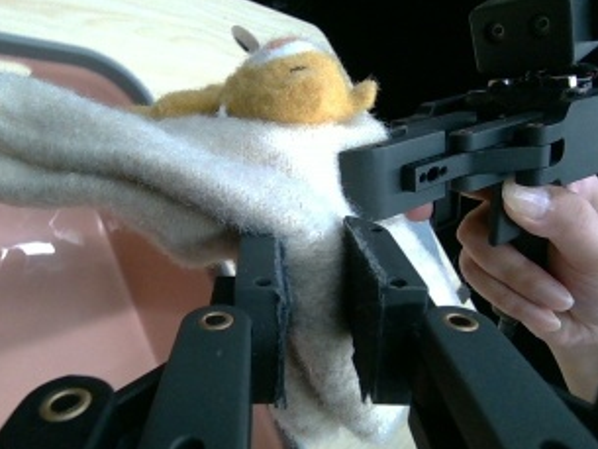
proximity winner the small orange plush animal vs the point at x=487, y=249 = small orange plush animal
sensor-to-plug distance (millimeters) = no plug in this image
